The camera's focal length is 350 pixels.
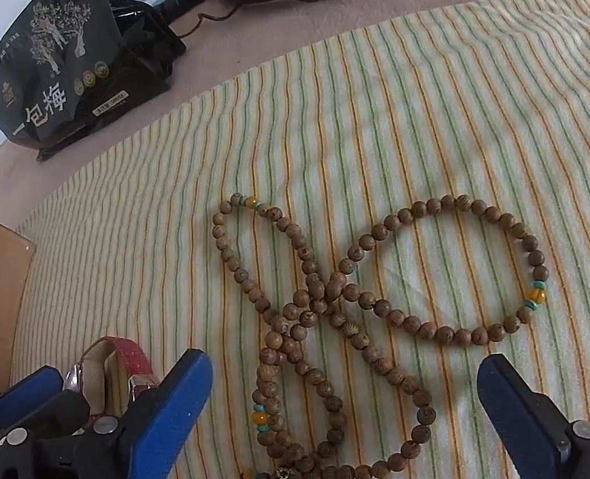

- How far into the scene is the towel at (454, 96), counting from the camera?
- 15.4 centimeters
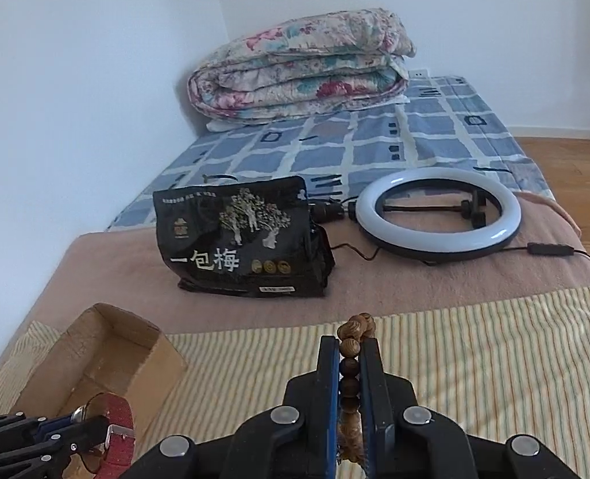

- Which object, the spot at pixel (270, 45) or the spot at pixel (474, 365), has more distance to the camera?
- the spot at pixel (270, 45)
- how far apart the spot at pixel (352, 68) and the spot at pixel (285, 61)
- 21.4 centimeters
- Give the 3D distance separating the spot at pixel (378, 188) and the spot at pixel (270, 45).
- 69.9 centimeters
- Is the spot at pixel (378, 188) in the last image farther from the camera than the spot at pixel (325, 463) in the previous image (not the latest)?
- yes
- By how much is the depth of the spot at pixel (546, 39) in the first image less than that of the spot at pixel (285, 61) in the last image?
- 88.0 centimeters
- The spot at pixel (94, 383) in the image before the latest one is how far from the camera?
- 16.2 centimeters
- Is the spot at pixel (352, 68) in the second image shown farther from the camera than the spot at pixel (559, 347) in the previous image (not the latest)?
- yes
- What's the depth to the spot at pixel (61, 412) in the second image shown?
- 35.9 centimeters
